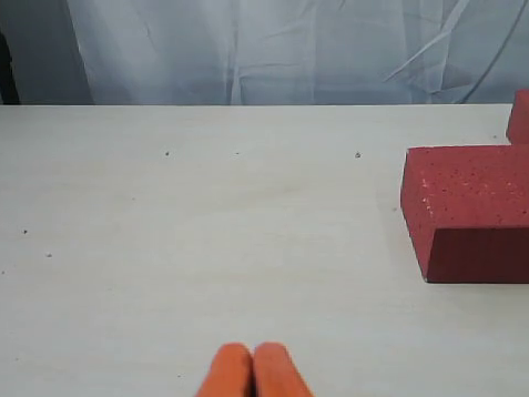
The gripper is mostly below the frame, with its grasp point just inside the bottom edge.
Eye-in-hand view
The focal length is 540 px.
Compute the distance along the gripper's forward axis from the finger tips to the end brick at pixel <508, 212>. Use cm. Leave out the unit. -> 25.7
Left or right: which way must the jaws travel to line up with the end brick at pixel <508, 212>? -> right
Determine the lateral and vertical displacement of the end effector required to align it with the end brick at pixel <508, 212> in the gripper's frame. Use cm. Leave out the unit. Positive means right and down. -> 17.7, 4.1
